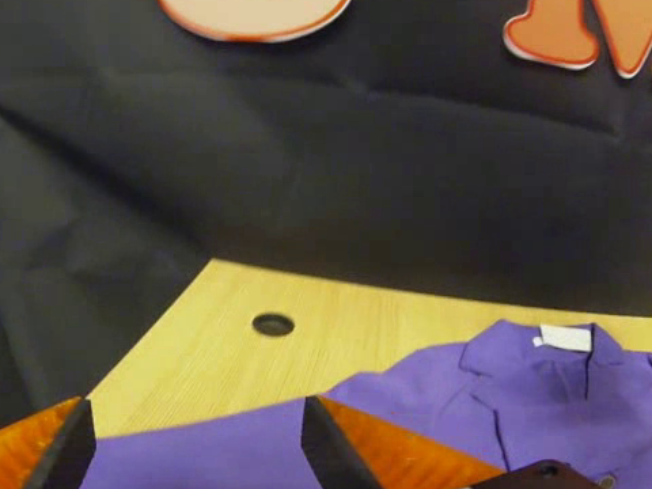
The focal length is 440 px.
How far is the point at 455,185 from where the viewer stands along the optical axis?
62.5 cm

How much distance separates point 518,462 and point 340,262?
466 millimetres

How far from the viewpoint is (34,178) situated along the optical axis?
2.299ft

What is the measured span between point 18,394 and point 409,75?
1070 mm

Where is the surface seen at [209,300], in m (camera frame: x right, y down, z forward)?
(-0.172, 0.099, 0.636)

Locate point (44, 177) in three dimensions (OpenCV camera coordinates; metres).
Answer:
(-0.541, -0.148, 0.706)

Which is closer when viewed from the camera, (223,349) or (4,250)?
(223,349)

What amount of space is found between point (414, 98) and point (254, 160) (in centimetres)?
27.2

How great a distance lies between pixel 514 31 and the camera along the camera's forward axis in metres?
0.483

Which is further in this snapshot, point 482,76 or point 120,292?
point 120,292

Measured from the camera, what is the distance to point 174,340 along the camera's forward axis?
20.63 inches

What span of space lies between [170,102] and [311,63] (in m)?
0.244

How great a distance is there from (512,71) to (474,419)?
1.589 feet

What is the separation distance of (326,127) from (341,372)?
0.386m

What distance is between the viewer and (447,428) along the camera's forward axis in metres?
0.425

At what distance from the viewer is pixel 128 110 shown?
65.0 centimetres

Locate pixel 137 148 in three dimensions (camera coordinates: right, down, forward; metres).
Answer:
(-0.320, -0.190, 0.684)

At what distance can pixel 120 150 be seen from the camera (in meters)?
0.691

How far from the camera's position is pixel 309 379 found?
1.614ft

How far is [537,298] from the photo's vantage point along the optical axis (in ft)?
2.228

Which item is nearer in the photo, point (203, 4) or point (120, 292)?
point (203, 4)
